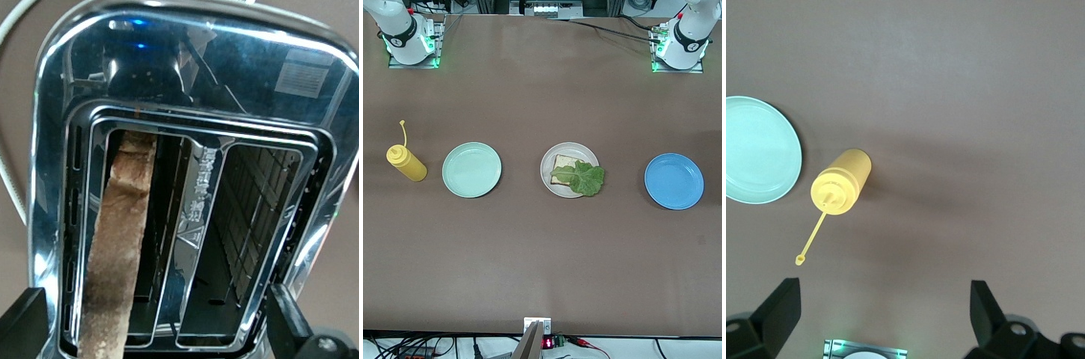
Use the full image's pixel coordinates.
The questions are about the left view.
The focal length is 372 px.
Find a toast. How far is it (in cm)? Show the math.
Position in the image: (118, 245)
Edge pixels: (91, 246), (140, 255)
Span in pixels = sqrt((140 - 91)^2 + (255 - 246)^2) = 50 px
Actual span ≈ 1.9 cm
Depth = focal length * actual span / span in pixels = 372 * 1.9 / 50 = 14.1 cm
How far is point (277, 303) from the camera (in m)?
0.132
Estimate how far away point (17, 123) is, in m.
0.333
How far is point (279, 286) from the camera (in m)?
0.146
